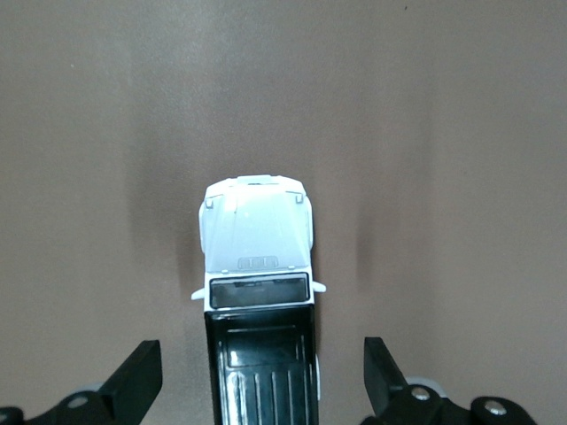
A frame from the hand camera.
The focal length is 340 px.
Depth-wise, the surface at (147, 405) or the surface at (191, 362): which comes first? Answer in a sentence.
Between the surface at (147, 405) and the surface at (191, 362), the one that comes first in depth is the surface at (147, 405).
What depth would a depth sensor at the camera report for the surface at (51, 85)? Answer in a sentence.
The range from the camera to the surface at (51, 85) is 16.5 cm.
Between the surface at (330, 143) and the surface at (51, 85), how far is it? Answer in a sentence.
Measured point to point, the surface at (51, 85) and the surface at (330, 143) are 14.0 cm apart.
From the viewpoint of this shot, is the surface at (328, 142) under 40 cm away? Reply YES or NO.
YES.
Estimate how far from the lens the surface at (531, 205) is. Answer in a sentence.
The surface at (531, 205) has a depth from the camera of 18.9 cm.
Find the distance between the surface at (330, 143) and the camera. Answer in a sentence.
The photo places the surface at (330, 143) at a depth of 17.8 cm.
Please report the distance between the lens and the surface at (481, 68). Answer in a sentence.
The surface at (481, 68) sits 17.9 cm from the camera.
